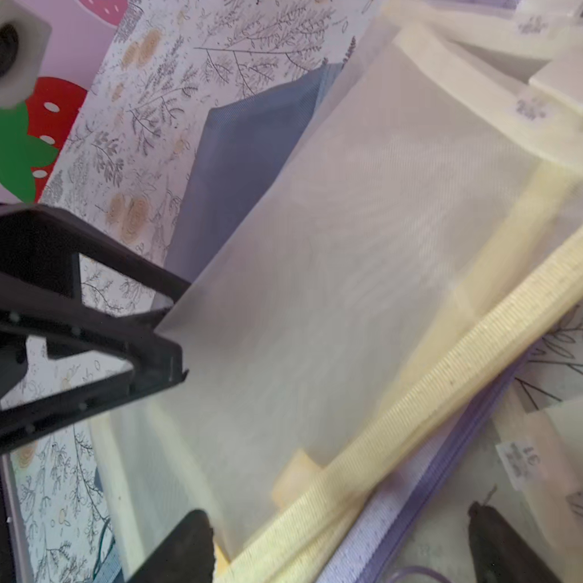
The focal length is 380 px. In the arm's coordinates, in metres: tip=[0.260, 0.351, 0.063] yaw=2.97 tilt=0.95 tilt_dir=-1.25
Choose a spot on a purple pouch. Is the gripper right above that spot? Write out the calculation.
Purple pouch: pixel (385, 544)
Spot straight below the gripper: (396, 520)
Error right in the image ~ -0.005 m
Error up in the image ~ -0.007 m
Image right, in the arm's axes = (cos(yaw), sin(yaw)) = (cos(2.97), sin(2.97)) = (-0.985, 0.171)
Image up, in the arm's axes = (-sin(yaw), cos(yaw)) = (-0.171, -0.985)
Move = error right * image right + error up * image up = -0.005 * (-0.985, 0.171) + (-0.007) * (-0.171, -0.985) = (0.006, 0.006) m
New position = tip + move = (0.260, 0.351) + (0.006, 0.006) = (0.266, 0.357) m
Distance to move = sqrt(0.006**2 + 0.006**2) = 0.008 m
Lined up (within 0.02 m)? 0.008 < 0.02, so yes
